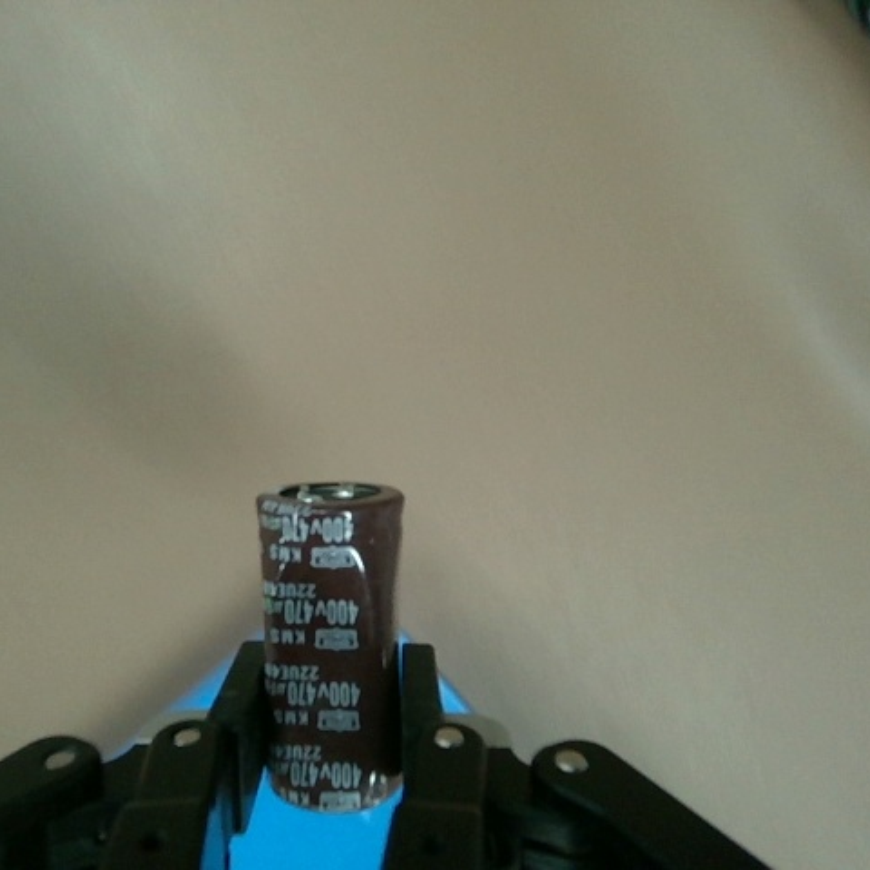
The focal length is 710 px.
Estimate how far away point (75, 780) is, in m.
0.11
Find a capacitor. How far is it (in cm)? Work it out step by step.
Pixel: (328, 626)
Endpoints: (265, 647), (396, 647)
Size in the image = 396 − 265 = 131 px
Actual size ≈ 2.5 cm
Distance = focal length × actual size ÷ size in the image = 710 × 2.5 ÷ 131 = 13.5 cm
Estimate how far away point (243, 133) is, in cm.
30.4
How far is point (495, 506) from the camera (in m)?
0.32
